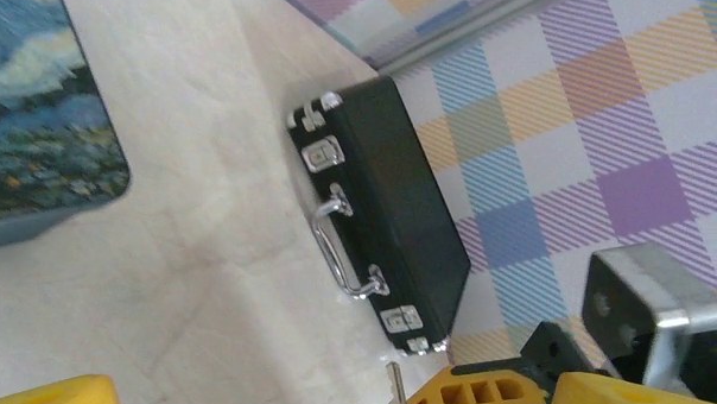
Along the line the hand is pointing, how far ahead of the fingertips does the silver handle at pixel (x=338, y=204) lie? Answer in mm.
362 mm
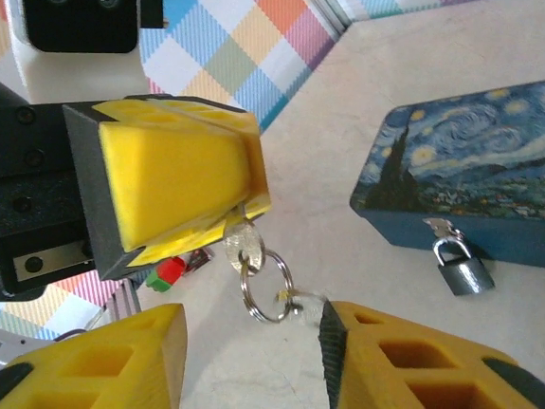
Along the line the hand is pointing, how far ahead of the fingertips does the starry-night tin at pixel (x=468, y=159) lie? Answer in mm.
205 mm
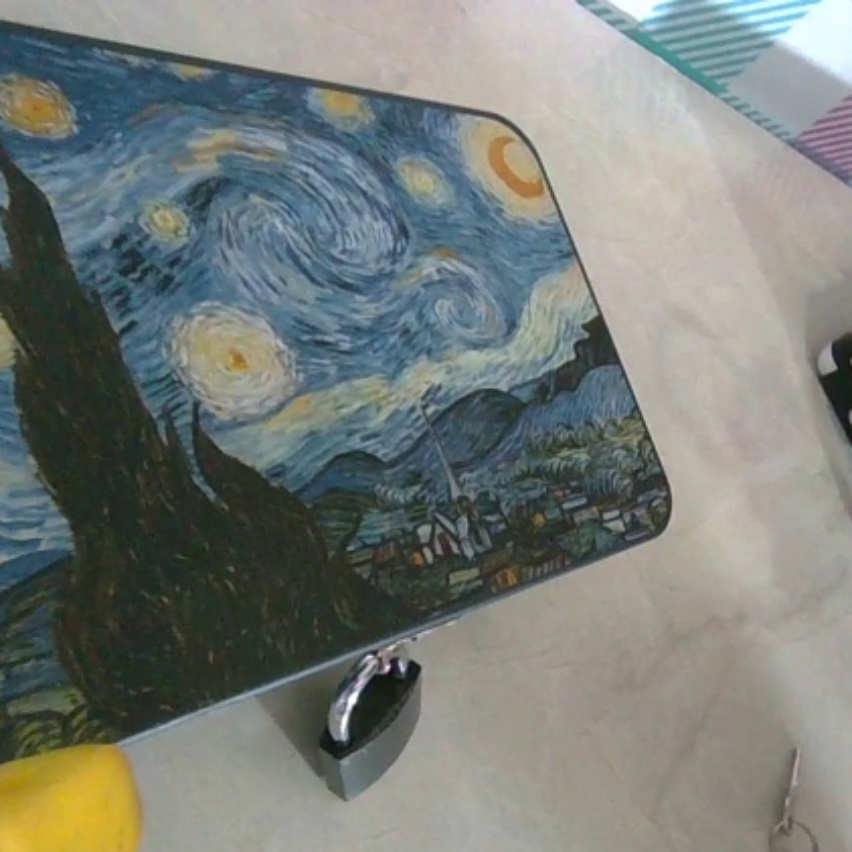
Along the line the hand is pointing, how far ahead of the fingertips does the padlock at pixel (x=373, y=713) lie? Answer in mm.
82 mm
